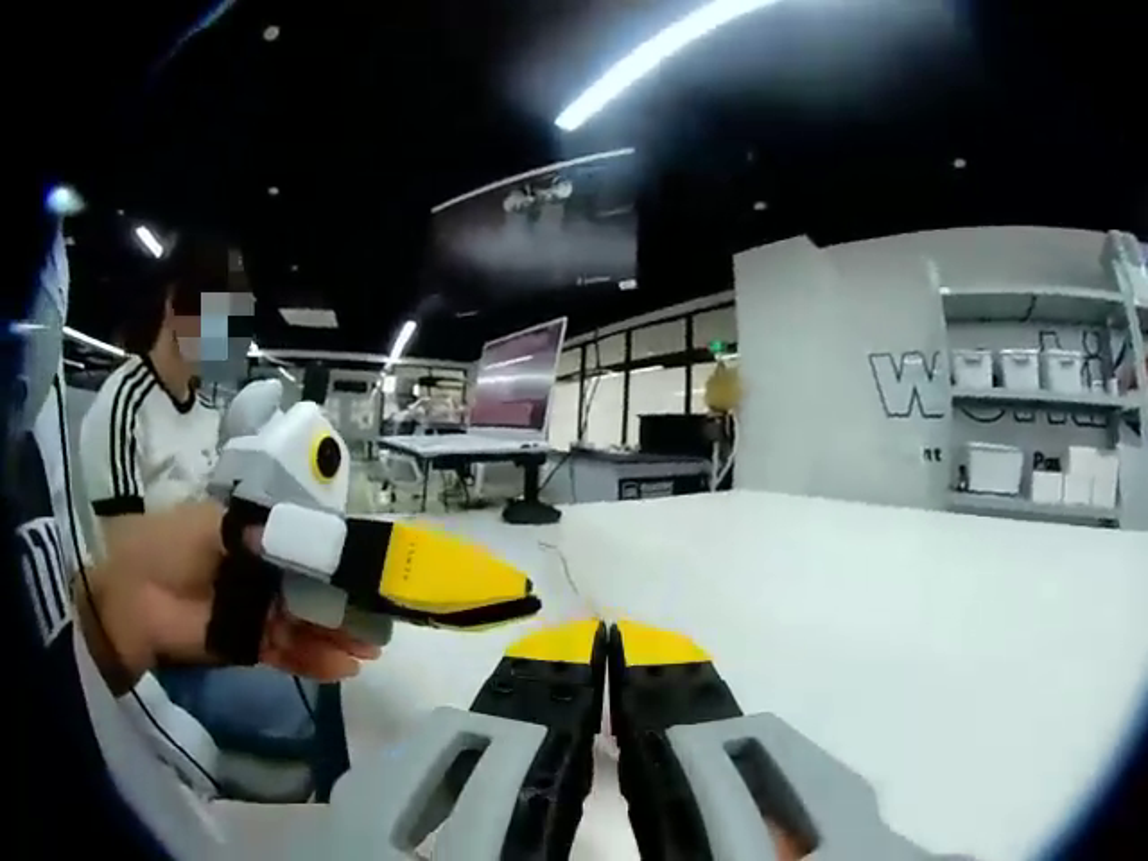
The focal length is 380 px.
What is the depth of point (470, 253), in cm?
79.2
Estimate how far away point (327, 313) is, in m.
3.863
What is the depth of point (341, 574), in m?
0.101
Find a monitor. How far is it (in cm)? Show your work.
Position in the image: (521, 363)
Edge pixels: (506, 428), (525, 331)
Size in the image = sqrt((525 - 506)^2 + (428 - 331)^2) = 99 px
Physical size ≈ 21.9 cm
Depth = focal length * physical size / size in the image = 380 * 21.9 / 99 = 84.1 cm
